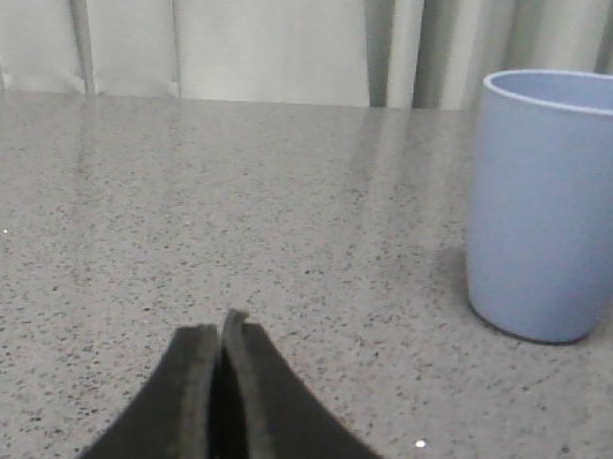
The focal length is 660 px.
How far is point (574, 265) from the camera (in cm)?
26.8
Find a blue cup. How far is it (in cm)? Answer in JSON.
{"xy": [559, 187], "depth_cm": 25.4}
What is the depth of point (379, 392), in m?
0.26
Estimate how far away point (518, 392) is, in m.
0.26
